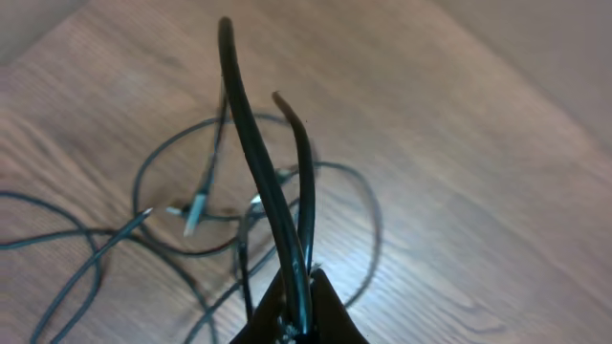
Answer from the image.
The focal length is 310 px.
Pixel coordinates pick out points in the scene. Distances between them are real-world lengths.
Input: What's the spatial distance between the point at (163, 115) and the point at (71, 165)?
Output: 87 mm
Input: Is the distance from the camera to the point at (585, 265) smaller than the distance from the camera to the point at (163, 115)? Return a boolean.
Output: false
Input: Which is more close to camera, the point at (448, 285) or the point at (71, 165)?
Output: the point at (71, 165)
